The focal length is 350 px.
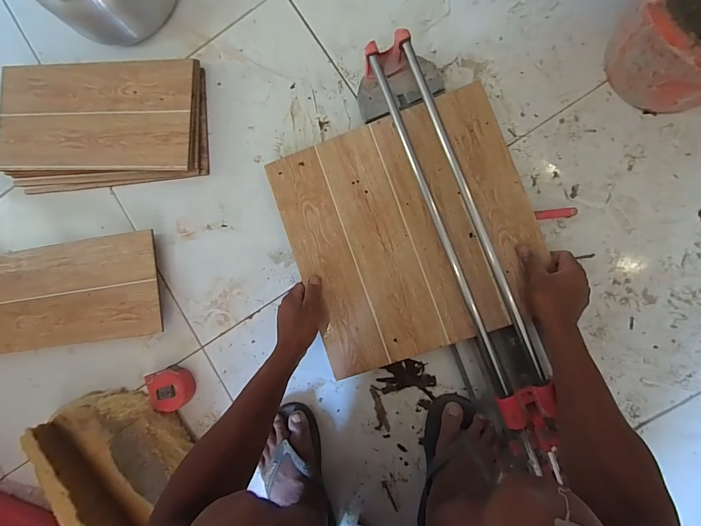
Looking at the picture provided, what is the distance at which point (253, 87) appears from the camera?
2.189 feet

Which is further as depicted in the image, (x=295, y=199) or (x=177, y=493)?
(x=295, y=199)

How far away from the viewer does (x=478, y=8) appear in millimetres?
623

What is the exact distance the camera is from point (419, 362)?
612 mm

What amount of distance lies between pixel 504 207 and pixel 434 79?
0.25 meters

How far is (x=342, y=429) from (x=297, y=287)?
26.9 centimetres

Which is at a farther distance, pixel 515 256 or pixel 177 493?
pixel 515 256

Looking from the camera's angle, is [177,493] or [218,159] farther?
[218,159]

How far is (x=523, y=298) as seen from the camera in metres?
0.56

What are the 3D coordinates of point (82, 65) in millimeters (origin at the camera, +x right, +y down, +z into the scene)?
(-523, -384, 682)

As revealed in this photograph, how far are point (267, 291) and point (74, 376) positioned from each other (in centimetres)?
43.1

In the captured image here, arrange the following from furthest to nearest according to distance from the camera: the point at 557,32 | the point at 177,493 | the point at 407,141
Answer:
the point at 557,32 → the point at 407,141 → the point at 177,493

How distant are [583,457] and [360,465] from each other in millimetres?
359

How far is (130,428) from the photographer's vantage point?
1.966ft

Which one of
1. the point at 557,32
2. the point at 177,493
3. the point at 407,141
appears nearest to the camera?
the point at 177,493

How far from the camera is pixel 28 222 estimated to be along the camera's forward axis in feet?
2.45

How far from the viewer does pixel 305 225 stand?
609 mm

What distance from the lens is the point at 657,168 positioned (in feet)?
1.90

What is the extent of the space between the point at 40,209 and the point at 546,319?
39.00 inches

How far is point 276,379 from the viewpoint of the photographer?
51.2cm

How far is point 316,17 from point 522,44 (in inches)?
14.93

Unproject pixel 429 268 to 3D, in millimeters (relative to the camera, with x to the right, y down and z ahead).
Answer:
(132, 10, 583)

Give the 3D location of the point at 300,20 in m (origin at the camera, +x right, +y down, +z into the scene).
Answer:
(-0.094, -0.459, 0.663)
